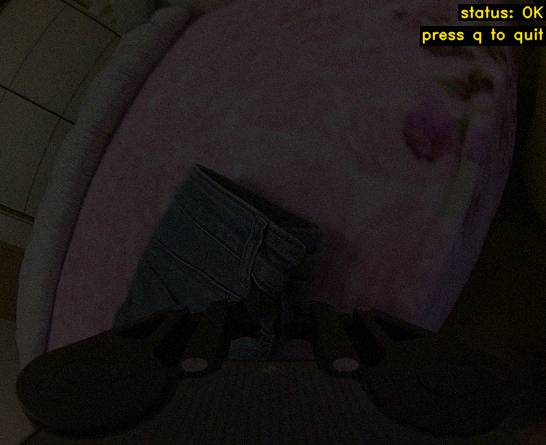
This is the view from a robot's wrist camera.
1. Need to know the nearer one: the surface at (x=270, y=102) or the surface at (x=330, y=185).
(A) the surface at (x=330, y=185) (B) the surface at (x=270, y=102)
(A) the surface at (x=330, y=185)
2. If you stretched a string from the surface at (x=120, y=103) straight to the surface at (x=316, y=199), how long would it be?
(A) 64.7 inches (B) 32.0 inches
(B) 32.0 inches
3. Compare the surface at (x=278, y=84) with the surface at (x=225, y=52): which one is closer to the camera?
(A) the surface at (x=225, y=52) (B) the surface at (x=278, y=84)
(B) the surface at (x=278, y=84)
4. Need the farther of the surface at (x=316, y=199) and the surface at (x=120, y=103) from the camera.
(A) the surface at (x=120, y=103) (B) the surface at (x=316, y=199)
(A) the surface at (x=120, y=103)
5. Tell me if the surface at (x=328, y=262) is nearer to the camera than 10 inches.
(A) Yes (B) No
(A) Yes
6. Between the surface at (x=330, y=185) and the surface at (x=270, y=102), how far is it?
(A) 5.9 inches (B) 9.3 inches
(A) 5.9 inches
